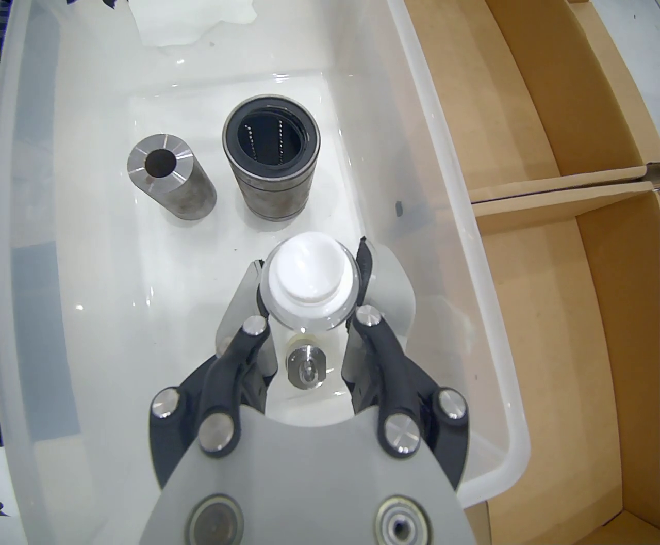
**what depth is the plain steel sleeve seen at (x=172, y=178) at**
142 mm.

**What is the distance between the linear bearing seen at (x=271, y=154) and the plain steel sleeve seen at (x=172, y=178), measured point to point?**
64 mm.

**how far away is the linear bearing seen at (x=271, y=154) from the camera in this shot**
168 mm.

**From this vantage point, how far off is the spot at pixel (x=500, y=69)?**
238 mm.

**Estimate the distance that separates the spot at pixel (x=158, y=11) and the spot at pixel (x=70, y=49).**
61 mm.

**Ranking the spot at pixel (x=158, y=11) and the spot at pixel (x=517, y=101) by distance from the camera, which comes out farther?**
The spot at pixel (x=517, y=101).

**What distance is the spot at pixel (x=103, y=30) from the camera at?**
143 mm.

